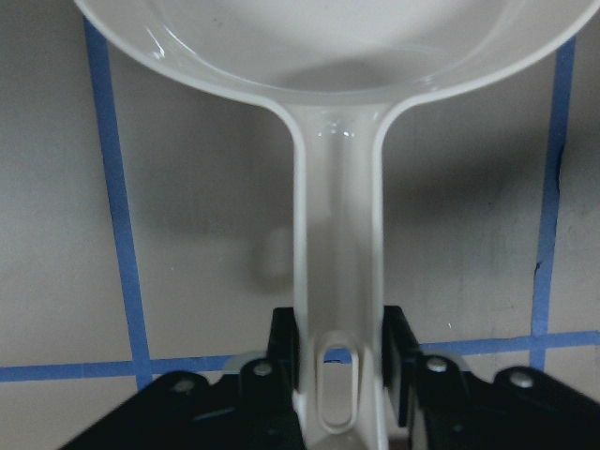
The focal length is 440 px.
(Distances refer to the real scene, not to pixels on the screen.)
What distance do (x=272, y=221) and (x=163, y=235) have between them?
0.059 meters

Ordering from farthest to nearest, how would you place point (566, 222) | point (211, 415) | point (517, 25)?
1. point (566, 222)
2. point (517, 25)
3. point (211, 415)

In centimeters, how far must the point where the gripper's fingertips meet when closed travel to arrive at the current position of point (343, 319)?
0.9

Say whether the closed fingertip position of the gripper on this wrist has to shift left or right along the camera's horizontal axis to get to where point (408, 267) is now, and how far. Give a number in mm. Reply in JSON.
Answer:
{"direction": "right", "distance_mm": 46}

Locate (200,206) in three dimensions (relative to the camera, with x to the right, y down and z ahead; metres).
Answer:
(-0.058, -0.009, 0.235)

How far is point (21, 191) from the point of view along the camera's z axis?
0.749ft

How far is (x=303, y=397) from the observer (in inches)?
5.85

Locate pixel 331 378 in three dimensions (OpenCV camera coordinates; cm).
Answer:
(1.4, 9.3, 26.3)

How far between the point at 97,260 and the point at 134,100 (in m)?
0.088

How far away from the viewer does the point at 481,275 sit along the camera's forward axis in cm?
25.5

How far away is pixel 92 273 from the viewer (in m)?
0.241

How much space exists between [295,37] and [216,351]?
0.176 m

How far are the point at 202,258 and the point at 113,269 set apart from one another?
49 millimetres

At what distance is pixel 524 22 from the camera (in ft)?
0.594

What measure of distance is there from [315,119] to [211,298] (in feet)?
0.449

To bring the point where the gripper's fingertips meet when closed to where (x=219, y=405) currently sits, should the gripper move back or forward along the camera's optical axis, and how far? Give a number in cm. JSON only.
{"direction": "back", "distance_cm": 5.7}

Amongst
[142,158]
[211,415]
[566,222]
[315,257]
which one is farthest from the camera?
[566,222]

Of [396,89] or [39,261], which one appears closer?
[396,89]

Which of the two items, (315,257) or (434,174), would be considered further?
(434,174)

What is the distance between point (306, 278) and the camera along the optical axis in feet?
0.488

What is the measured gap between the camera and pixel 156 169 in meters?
0.230

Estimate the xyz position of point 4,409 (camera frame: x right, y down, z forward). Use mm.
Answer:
(-180, 110, 258)

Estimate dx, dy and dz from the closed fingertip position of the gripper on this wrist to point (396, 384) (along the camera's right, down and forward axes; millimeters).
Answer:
(15, 10, -28)

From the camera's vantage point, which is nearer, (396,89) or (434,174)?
(396,89)

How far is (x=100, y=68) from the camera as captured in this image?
0.216 meters

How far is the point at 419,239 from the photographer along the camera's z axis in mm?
247

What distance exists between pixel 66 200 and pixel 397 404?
19.6 centimetres
